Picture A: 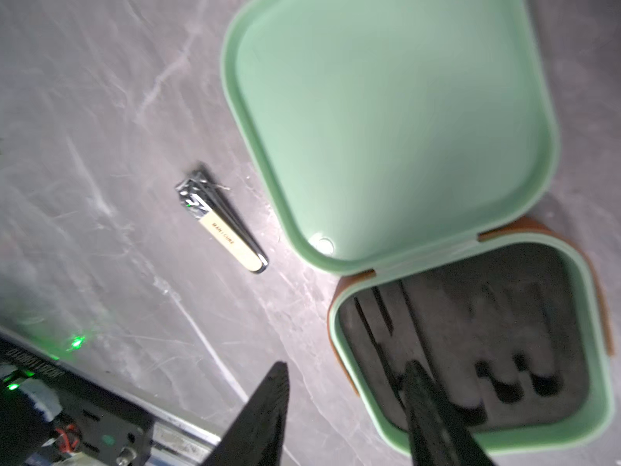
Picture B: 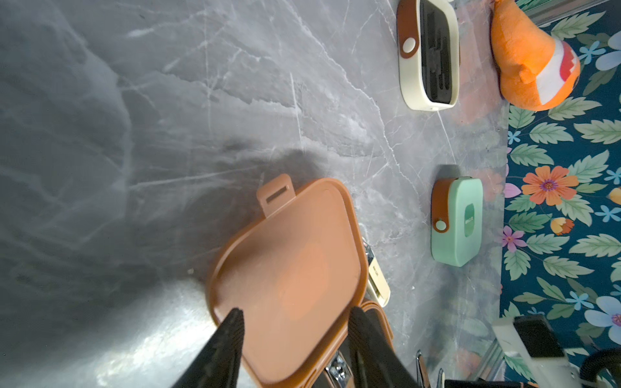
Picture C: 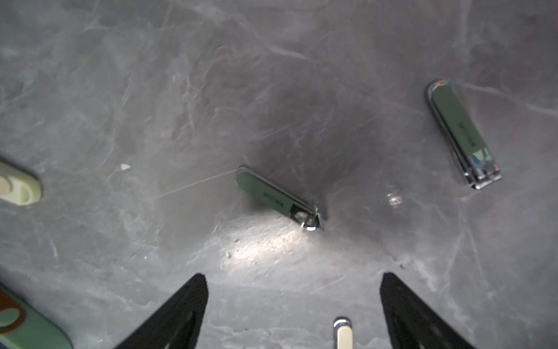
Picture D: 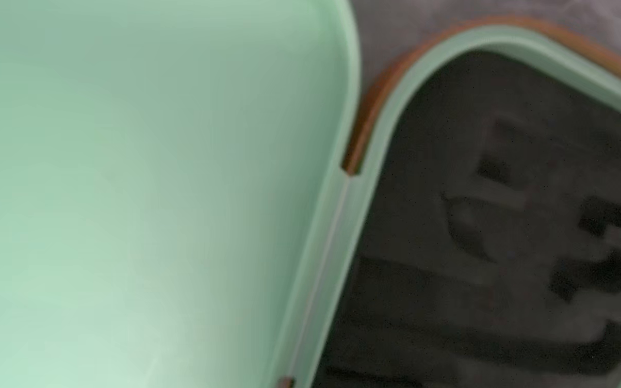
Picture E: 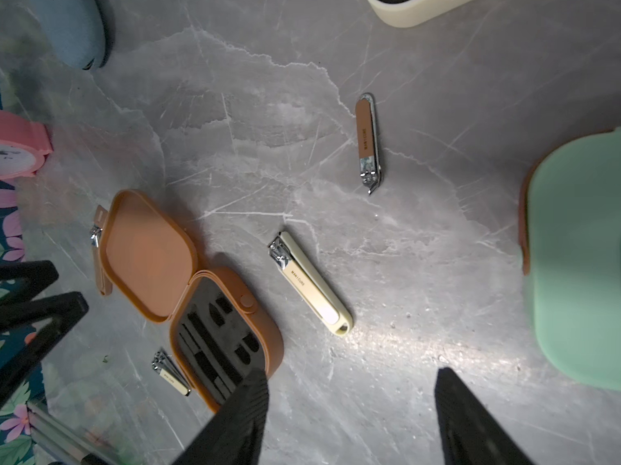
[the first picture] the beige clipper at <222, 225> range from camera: 13.5 centimetres
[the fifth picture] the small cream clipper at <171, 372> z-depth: 31.9 centimetres
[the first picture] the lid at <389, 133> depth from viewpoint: 10.4 centimetres
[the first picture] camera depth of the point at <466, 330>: 11.4 centimetres
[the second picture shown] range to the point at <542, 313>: 53.1 centimetres
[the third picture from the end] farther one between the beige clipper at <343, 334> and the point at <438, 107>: The beige clipper at <343, 334>
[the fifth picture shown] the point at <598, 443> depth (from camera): 13.6 centimetres
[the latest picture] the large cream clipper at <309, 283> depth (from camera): 20.3 centimetres
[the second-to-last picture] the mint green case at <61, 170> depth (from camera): 7.8 centimetres
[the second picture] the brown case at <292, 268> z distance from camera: 13.1 centimetres
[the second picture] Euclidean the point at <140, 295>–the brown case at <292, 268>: 7.6 centimetres
